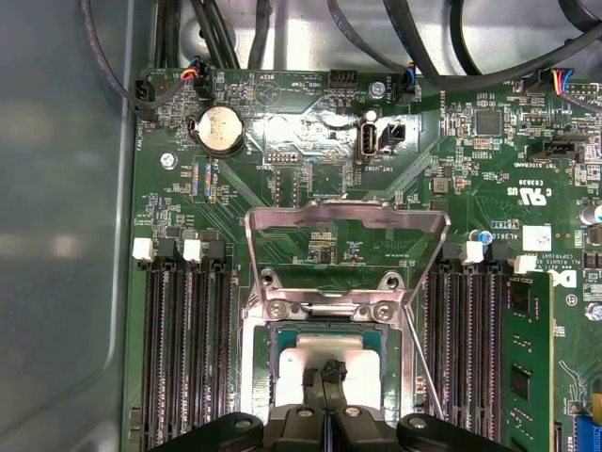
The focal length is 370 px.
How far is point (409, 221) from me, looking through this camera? 11.4 cm
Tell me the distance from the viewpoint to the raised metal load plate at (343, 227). 16.9 cm
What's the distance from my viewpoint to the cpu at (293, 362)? 15.9 cm
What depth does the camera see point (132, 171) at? 17.1 cm
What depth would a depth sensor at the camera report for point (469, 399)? 16.3 cm
